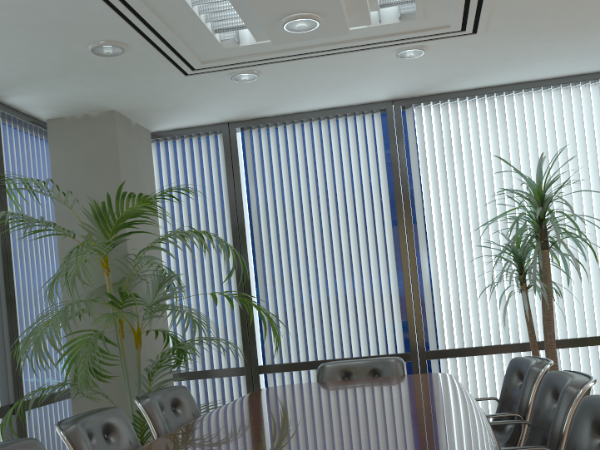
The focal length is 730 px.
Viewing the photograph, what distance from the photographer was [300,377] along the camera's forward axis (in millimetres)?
6713

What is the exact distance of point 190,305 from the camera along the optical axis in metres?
6.95

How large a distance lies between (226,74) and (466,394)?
304cm

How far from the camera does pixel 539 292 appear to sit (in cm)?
595

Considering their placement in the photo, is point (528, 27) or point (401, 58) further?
point (401, 58)

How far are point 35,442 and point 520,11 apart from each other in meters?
3.85

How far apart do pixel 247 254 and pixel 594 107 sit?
3.34m

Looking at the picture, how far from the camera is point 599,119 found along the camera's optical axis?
21.1 ft

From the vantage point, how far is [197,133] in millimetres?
6944

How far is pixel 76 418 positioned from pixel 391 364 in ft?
7.99

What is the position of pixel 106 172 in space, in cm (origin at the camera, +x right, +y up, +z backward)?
(-159, 43, -614)

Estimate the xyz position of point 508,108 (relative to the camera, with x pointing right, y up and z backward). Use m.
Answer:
(1.85, 1.03, -6.59)

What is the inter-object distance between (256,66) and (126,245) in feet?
6.01

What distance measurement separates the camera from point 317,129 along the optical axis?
269 inches

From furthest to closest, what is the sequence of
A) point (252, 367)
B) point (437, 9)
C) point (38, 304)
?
point (252, 367) → point (38, 304) → point (437, 9)

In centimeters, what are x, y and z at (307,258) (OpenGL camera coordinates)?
(7, -31, -680)

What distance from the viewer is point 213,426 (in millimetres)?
3483

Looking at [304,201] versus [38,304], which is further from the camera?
[304,201]

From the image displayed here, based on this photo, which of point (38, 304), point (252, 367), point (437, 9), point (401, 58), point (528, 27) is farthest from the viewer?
point (252, 367)

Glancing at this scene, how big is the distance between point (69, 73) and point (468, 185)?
3459mm

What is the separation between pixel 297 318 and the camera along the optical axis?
6733 mm

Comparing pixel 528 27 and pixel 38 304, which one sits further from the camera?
pixel 38 304

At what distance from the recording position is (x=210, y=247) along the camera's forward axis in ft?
22.9
